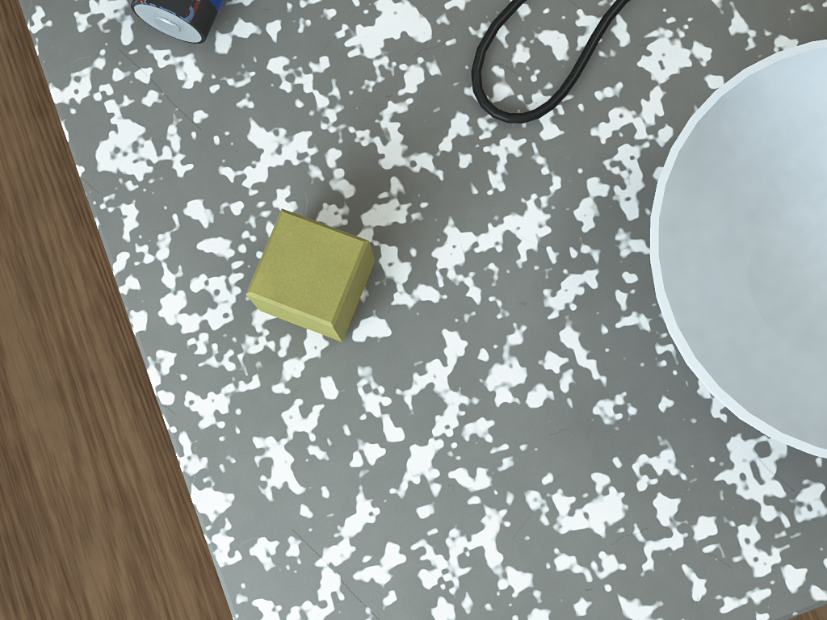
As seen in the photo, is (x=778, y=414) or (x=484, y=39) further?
(x=484, y=39)

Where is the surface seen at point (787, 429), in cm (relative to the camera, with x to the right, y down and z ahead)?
(13.6, 4.3, 45.7)

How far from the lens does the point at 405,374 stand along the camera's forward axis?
50.3 cm

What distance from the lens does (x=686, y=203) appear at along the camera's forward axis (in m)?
0.48

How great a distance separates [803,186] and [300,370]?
0.21 metres

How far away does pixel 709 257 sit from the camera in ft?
1.63

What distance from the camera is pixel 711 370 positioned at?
46.6cm

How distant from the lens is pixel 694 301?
48.5 centimetres

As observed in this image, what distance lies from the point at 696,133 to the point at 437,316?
124mm

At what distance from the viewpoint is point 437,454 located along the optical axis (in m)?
0.50

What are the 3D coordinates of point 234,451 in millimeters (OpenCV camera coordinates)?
(-71, 57, 500)

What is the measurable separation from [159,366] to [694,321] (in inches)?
8.39

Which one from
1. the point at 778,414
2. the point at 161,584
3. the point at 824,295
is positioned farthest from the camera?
the point at 161,584

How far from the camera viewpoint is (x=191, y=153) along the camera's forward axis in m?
0.53

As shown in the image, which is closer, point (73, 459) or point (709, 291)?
point (709, 291)

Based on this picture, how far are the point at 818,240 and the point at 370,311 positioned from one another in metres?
0.18

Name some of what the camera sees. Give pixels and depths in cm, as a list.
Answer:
- cube (311, 274): 47.5 cm

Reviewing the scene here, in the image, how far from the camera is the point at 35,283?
1.41 metres
